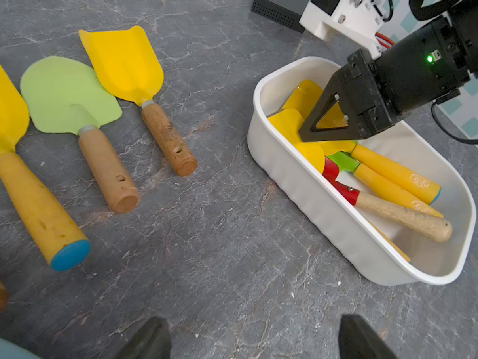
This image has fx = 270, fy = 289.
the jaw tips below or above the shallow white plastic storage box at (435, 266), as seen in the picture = below
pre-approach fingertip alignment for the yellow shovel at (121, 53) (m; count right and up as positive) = -0.140, 0.073
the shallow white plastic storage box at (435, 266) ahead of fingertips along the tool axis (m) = 0.132
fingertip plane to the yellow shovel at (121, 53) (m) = 0.255
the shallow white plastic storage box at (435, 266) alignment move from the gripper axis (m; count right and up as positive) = 0.178, -0.097
